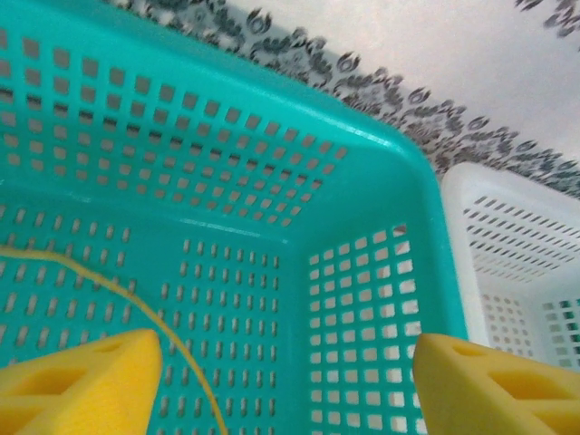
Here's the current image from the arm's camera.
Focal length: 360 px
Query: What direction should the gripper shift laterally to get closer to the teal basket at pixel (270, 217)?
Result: left
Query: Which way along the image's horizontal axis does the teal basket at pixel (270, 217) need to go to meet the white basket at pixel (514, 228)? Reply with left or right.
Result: right
